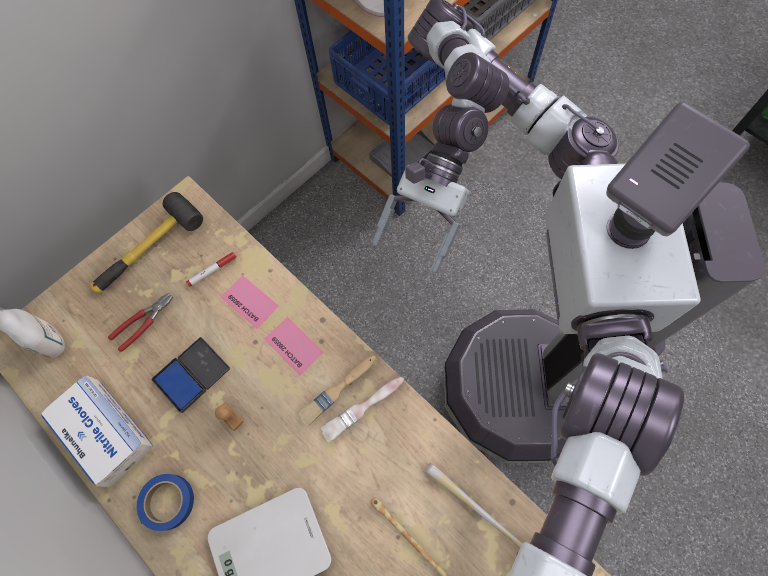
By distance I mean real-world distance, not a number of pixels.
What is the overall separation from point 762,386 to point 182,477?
6.840ft

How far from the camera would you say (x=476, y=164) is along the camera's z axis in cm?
252.1

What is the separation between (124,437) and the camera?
1.174 metres

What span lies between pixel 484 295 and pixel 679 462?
93.6cm

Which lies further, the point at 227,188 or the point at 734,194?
the point at 227,188

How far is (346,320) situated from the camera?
7.446ft

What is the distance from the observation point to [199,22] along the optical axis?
61.51 inches

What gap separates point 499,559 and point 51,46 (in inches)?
59.95

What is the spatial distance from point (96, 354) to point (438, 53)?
1.022m

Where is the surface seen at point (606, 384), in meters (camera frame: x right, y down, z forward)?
(0.214, 0.093, 0.532)

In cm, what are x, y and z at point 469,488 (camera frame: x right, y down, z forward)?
(18.1, 42.4, 117.2)

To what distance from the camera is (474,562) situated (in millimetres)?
1120

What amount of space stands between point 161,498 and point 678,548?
5.655 ft

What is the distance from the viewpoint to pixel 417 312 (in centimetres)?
227.0

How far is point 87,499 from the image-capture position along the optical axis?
116.9 cm

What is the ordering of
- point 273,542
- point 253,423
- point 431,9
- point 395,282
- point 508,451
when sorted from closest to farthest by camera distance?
point 431,9, point 273,542, point 253,423, point 508,451, point 395,282

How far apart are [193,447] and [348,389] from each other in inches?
14.31

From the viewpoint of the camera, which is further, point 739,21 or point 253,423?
point 739,21

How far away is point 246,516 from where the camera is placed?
115.2cm

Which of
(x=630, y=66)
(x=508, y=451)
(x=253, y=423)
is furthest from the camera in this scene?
(x=630, y=66)

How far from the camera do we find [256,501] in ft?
3.867

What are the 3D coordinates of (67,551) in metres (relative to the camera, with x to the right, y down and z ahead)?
(-0.545, 0.454, 0.954)

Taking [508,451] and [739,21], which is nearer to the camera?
[508,451]
